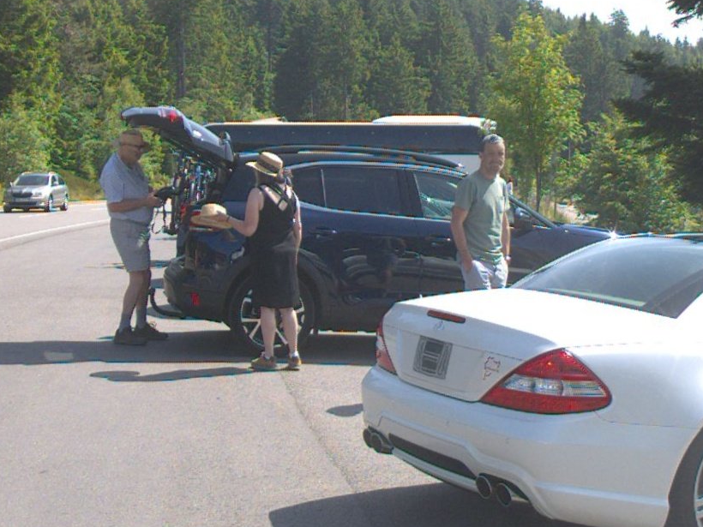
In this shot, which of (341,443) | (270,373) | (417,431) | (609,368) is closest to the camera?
(609,368)

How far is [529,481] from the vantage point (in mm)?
5468

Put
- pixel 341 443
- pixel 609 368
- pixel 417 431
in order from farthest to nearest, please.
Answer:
pixel 341 443, pixel 417 431, pixel 609 368

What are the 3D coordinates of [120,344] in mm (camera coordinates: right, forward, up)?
(-1989, 11939, -656)

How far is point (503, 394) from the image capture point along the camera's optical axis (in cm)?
562

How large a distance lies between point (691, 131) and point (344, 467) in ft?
48.2

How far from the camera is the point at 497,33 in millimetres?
27014

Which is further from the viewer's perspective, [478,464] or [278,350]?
[278,350]

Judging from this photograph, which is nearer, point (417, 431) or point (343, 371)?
point (417, 431)

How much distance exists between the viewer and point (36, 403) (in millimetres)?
8964

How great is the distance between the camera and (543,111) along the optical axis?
87.5ft

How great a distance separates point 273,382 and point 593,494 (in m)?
4.81

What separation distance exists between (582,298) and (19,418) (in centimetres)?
401

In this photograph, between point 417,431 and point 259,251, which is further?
point 259,251

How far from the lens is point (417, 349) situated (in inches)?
246

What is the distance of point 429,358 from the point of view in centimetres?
609

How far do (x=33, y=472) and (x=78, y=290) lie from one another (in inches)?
384

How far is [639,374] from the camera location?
5480 millimetres

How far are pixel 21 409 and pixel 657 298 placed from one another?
4714mm

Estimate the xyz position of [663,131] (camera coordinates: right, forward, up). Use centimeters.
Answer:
(466, 2067, 188)

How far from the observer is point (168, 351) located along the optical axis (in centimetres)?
1153

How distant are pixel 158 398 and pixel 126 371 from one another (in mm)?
1247

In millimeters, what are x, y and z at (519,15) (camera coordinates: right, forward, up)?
(3317, 27132, 4658)
